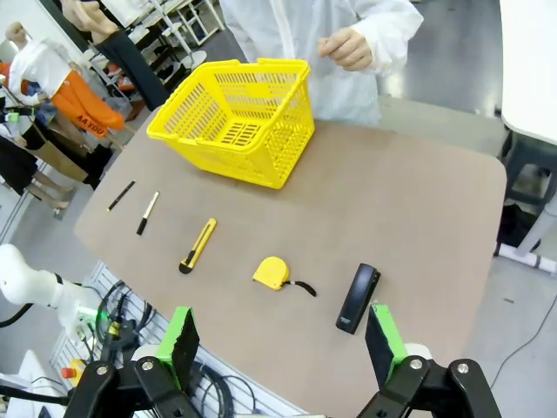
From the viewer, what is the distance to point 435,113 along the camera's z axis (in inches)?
69.35

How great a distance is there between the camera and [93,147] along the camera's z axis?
273.1 centimetres

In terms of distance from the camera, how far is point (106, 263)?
818 mm

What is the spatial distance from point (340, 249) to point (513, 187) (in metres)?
1.336

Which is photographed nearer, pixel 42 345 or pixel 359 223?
pixel 359 223

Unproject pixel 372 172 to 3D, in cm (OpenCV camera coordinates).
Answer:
(19.5, -9.2, 64.4)

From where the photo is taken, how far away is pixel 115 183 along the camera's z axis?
99.3 cm

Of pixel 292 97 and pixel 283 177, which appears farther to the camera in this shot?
pixel 283 177

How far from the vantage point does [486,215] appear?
20.05 inches

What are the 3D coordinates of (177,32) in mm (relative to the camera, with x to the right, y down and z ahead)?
(-1014, -1828, 2671)

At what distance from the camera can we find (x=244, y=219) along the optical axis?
2.319 feet

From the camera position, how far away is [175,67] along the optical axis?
2895 millimetres

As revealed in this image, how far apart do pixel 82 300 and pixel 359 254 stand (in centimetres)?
86.1

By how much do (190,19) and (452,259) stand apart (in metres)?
3.768

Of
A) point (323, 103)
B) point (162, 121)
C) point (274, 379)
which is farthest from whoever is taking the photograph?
point (323, 103)

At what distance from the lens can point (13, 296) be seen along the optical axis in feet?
1.988

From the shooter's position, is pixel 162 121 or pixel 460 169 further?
pixel 162 121

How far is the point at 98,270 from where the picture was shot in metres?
1.026

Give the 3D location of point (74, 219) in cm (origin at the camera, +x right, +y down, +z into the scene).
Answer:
(-195.5, 3.0, 259.4)

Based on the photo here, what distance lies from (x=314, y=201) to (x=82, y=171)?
8.002 feet

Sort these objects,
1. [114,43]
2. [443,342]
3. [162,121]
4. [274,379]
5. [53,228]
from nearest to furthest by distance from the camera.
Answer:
[443,342], [274,379], [162,121], [114,43], [53,228]

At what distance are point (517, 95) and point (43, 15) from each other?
427.4 cm

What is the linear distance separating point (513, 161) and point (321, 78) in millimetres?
1001
